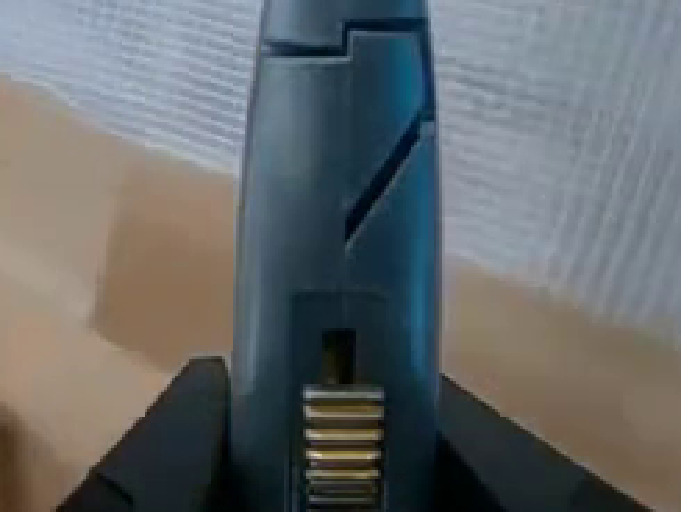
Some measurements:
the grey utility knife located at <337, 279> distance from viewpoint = 7.3 centimeters
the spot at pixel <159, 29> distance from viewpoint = 19.5 centimeters
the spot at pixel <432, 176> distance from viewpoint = 7.4 centimeters
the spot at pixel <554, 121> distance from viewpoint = 16.1 centimeters
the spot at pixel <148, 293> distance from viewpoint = 20.7 centimeters
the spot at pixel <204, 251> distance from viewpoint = 19.8 centimeters
